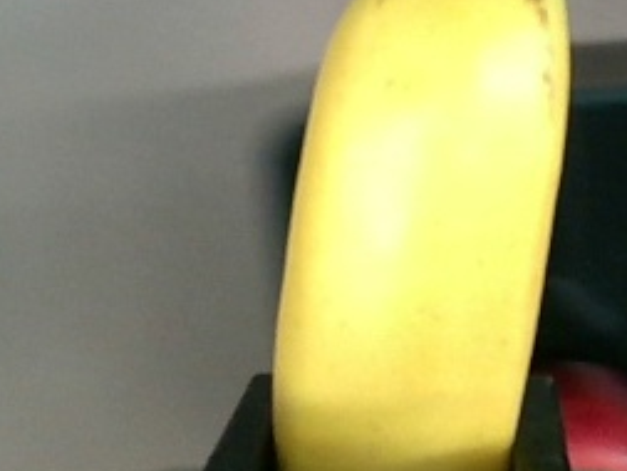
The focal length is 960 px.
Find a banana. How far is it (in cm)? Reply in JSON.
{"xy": [437, 120], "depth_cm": 12.3}
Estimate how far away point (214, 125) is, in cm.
34.3
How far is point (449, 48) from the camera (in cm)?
12.4
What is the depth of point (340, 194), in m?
0.127
